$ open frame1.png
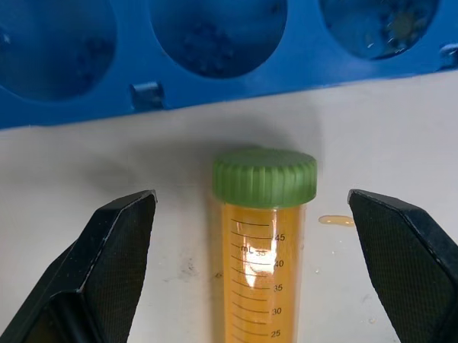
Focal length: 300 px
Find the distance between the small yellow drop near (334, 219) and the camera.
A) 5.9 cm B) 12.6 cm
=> B
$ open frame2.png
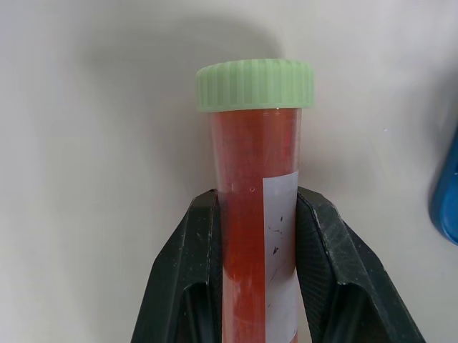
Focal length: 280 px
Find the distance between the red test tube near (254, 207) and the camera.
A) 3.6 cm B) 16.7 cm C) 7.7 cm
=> C
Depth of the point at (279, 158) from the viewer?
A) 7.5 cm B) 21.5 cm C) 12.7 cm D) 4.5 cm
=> A
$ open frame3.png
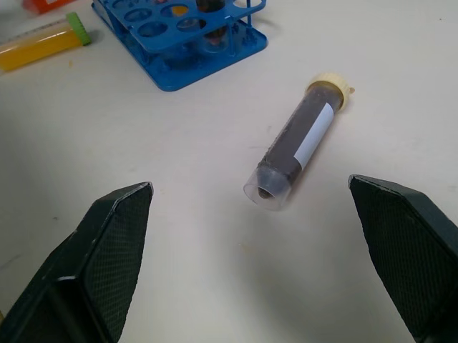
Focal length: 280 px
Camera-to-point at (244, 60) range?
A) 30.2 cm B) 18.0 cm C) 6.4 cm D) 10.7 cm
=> A
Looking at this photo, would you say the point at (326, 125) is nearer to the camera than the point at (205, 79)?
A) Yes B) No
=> A
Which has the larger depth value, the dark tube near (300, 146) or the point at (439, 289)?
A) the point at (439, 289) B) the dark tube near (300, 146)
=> B
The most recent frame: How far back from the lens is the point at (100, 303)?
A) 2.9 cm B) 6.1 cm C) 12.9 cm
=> B
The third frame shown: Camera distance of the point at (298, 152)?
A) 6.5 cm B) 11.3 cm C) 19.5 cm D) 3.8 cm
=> C
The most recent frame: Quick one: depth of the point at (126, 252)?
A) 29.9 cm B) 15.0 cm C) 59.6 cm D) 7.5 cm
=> D
